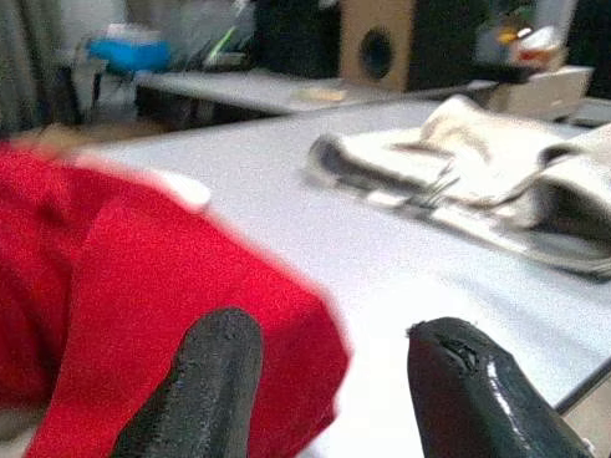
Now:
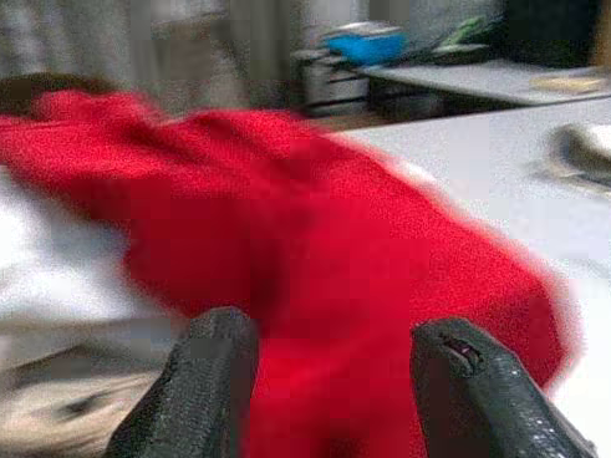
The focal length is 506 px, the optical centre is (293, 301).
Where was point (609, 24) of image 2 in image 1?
[347, 42]
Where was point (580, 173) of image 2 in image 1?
[340, 178]
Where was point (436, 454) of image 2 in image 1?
on the gripper
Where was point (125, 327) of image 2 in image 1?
out of view
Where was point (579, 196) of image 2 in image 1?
[342, 201]
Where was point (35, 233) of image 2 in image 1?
out of view
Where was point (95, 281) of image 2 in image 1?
out of view
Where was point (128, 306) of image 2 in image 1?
out of view
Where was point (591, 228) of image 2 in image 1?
[355, 231]
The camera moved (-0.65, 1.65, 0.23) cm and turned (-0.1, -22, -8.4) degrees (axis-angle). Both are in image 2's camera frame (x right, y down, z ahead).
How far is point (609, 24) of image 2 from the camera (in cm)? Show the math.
Same point in image 1: (347, 42)
Lens distortion: small
Without the rotation = (347, 42) rotated by (0.1, 22, 8.4) degrees = (609, 31)
Shift in y = 31 - 24 = 7 px, too small to triangulate
Estimated depth ≈ 105.5 cm
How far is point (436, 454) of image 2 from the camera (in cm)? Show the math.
Same point in image 1: it moves with the camera, so can't triangulate
Estimated depth ≈ 8.6 cm
